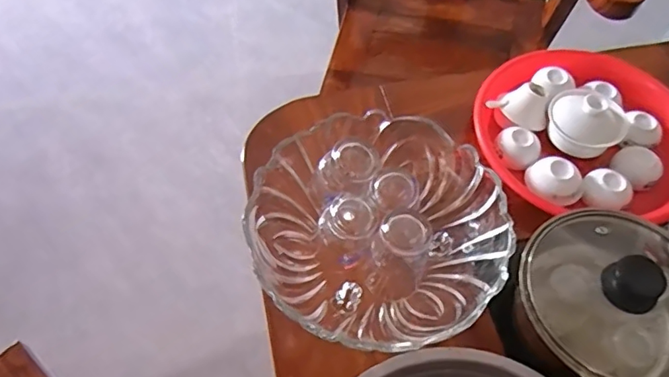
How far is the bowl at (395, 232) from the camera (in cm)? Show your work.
Edge pixels: (244, 230), (514, 232)
Physical size ≈ 25.5 cm
Apparent size = √((514 − 244)² + (232 − 230)²) = 270 px
Focal length ≈ 530 px
Depth = focal length × physical size / apparent size = 530 × 25.5 / 270 = 50.1 cm
